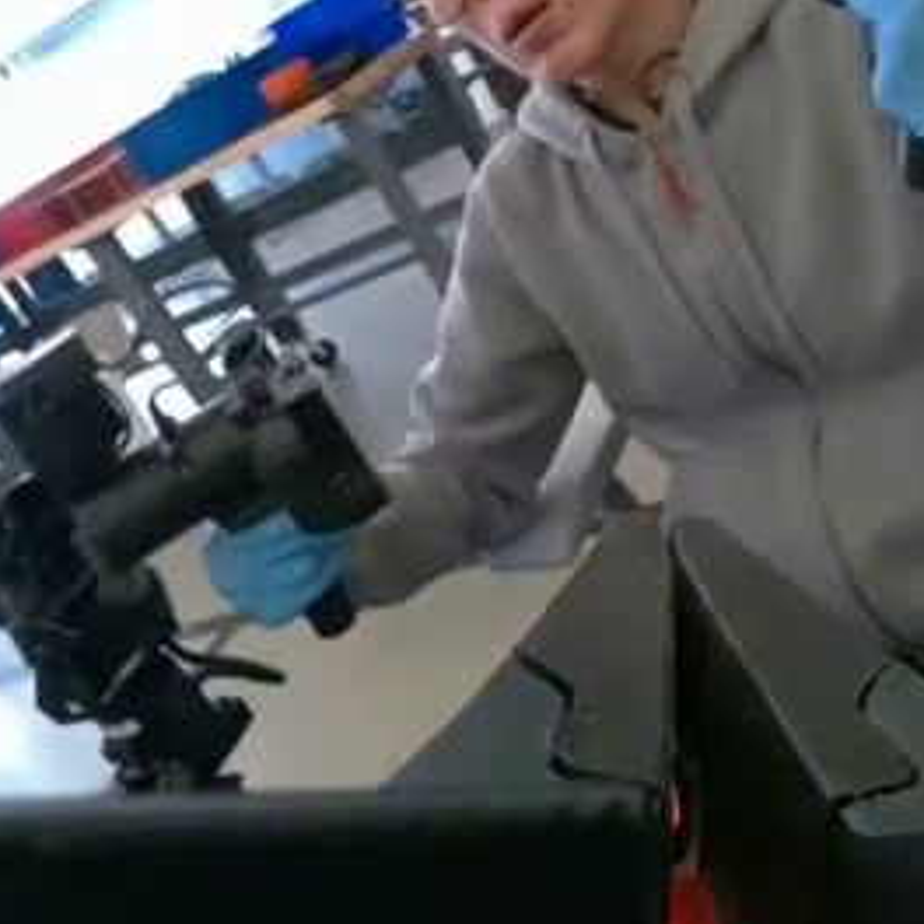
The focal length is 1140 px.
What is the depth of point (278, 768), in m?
2.343
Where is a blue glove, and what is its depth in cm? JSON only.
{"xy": [271, 561], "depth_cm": 62.4}
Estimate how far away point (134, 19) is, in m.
4.520
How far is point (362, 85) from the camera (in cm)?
309.3
